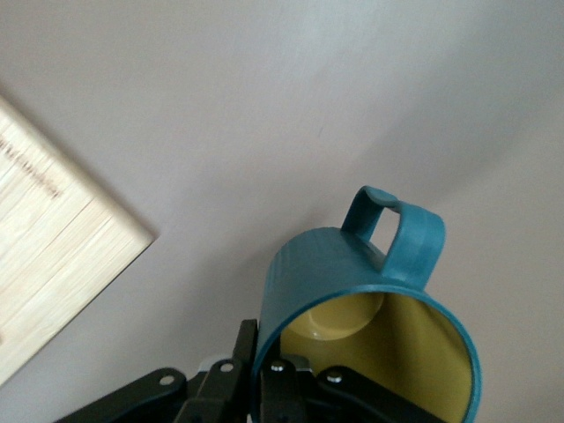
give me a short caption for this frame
Gripper at a mug beside a wooden board
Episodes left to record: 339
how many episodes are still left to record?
339 episodes
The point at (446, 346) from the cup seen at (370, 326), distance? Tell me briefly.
Roughly 6.2 centimetres.
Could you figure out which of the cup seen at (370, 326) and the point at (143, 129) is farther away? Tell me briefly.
Farther: the point at (143, 129)
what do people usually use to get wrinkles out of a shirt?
An iron
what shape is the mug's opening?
Round
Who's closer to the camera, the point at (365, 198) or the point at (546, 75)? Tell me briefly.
Going with the point at (365, 198).
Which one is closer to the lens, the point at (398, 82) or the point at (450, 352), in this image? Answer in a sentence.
It looks like the point at (450, 352) is nearer.
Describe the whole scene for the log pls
A blue mug with a yellow inside is at the black gripper, with its open end facing the camera. A light wooden board with some marking on it pokes in from the left. The surface behind them is plain and greyish, with soft shadows.
